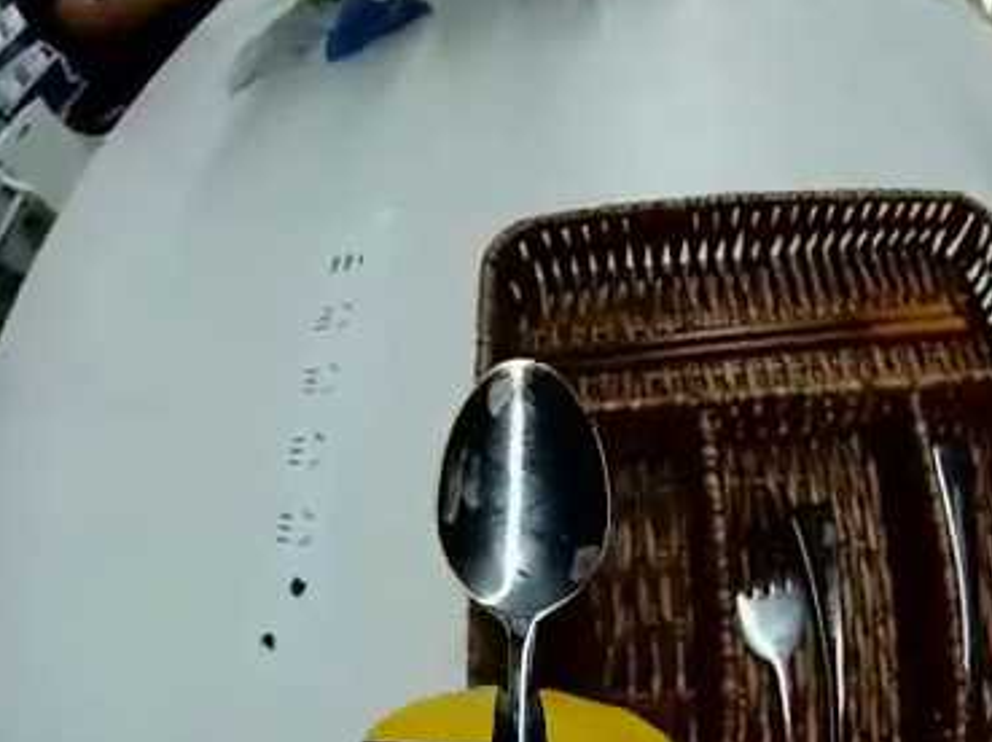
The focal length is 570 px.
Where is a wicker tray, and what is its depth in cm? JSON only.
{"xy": [764, 350], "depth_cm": 23.7}
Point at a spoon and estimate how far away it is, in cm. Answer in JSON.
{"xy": [525, 490], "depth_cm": 12.1}
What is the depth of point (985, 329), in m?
0.21
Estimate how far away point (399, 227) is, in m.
0.34
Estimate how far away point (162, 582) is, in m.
0.27
